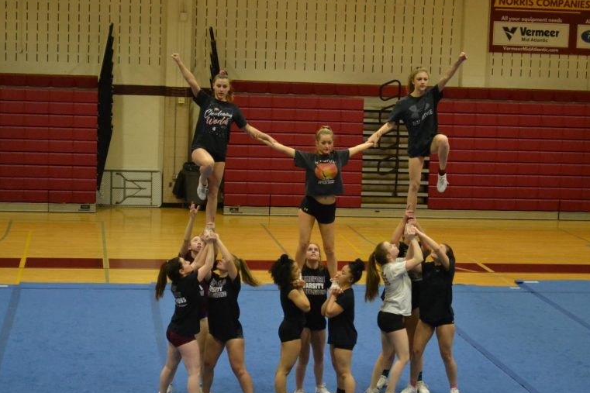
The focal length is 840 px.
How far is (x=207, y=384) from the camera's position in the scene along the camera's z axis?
25.4ft

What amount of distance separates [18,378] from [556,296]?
7226 millimetres

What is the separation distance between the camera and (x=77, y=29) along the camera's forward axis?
62.3 ft

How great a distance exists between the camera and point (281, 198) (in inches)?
741

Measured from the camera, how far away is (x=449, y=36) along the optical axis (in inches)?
775

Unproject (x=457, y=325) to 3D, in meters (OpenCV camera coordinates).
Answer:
(1.99, 1.58, 10.21)

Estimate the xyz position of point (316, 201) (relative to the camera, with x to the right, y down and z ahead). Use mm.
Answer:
(219, 55, 8466)

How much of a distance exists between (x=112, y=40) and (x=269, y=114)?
384 cm

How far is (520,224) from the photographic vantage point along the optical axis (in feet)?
62.0

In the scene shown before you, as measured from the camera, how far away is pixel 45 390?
307 inches

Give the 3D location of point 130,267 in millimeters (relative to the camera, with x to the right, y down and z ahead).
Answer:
(-2532, 1087, 12989)

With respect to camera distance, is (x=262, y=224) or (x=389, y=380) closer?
(x=389, y=380)

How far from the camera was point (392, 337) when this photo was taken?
7.75 meters

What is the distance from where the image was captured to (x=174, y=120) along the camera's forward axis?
1951 centimetres

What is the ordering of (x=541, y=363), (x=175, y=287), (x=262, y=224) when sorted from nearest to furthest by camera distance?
(x=175, y=287) < (x=541, y=363) < (x=262, y=224)

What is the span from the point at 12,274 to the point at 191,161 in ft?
24.4

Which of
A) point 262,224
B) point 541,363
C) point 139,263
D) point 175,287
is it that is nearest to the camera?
point 175,287

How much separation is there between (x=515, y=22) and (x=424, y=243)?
42.3 ft

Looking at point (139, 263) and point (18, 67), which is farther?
point (18, 67)

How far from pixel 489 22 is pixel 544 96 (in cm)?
216

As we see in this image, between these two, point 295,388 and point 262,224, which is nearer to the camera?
point 295,388

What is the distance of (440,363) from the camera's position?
911 cm

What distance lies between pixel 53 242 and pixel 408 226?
877 cm
